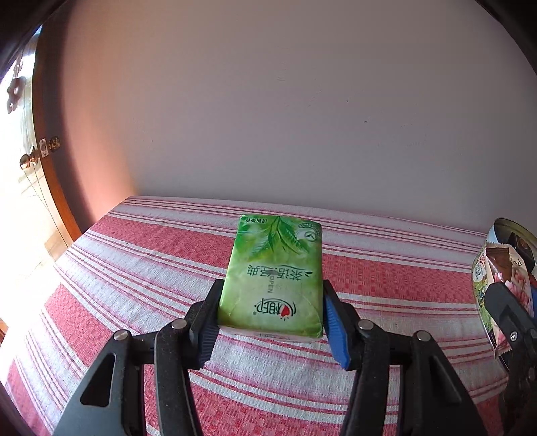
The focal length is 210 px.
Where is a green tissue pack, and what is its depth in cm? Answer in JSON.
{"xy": [273, 285], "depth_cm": 9.9}
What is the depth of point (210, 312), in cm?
8.6
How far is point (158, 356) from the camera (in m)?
0.055
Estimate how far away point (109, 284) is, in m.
0.192
